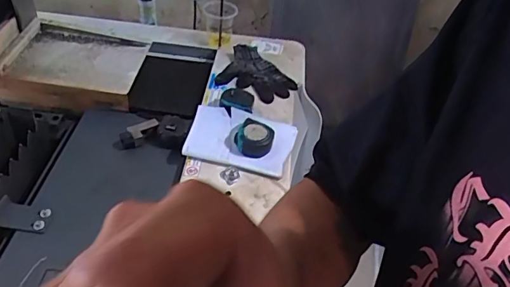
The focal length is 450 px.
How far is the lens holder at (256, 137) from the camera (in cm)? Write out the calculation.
Opposite edges: (236, 131), (271, 148)
Physical span: about 7.8 cm
Span in pixels = sqrt((271 - 236)^2 + (148 - 131)^2) = 39 px
Distance from the camera = focal length * physical span / span in pixels = 450 * 7.8 / 39 = 90.0 cm
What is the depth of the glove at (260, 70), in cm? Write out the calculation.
Opposite edges: (227, 65), (297, 89)
Physical span: about 18.0 cm
Span in pixels = sqrt((297 - 227)^2 + (89 - 65)^2) = 74 px
Distance from the camera = focal length * physical span / span in pixels = 450 * 18.0 / 74 = 109.5 cm
